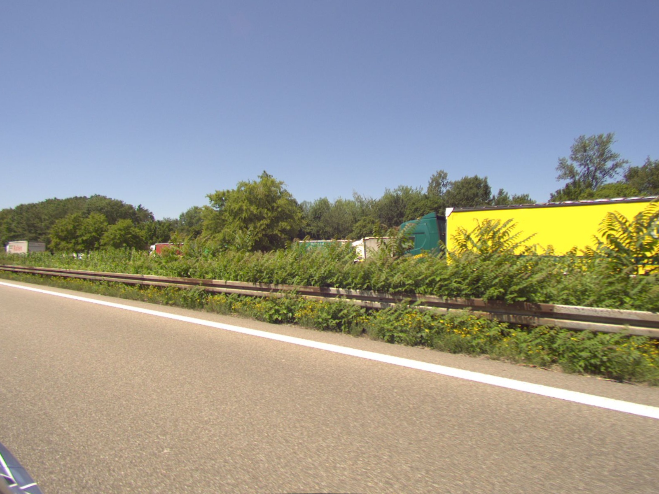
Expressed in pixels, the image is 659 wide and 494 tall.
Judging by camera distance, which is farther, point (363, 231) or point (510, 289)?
point (363, 231)

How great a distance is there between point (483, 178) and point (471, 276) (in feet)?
249

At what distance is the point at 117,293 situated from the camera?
1379cm

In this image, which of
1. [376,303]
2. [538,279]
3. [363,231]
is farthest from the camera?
[363,231]

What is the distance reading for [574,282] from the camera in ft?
18.7

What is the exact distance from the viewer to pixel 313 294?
848cm

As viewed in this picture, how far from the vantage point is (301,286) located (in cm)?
895

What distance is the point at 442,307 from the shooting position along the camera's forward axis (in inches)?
260

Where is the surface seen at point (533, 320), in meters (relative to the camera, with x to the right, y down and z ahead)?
(2.84, 1.00, 5.78)

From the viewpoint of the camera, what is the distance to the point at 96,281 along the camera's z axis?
16.6m

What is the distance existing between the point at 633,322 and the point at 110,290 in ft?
47.9

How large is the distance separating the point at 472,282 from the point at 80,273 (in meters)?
16.1

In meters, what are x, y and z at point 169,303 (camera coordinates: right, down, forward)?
(-4.38, 1.50, 11.20)

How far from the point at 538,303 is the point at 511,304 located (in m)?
0.34

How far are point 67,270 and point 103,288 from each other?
4516mm

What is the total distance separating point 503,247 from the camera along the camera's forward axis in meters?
7.02

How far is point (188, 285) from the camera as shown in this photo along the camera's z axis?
11491 mm

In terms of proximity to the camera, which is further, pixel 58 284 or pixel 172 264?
pixel 58 284

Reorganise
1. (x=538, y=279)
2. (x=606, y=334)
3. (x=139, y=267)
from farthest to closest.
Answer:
1. (x=139, y=267)
2. (x=538, y=279)
3. (x=606, y=334)

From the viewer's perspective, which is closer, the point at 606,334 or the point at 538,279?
the point at 606,334

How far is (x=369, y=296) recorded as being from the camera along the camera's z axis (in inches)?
301

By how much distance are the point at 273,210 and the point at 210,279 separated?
35100mm

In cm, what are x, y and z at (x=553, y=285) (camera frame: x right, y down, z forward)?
(314, 53, 584)
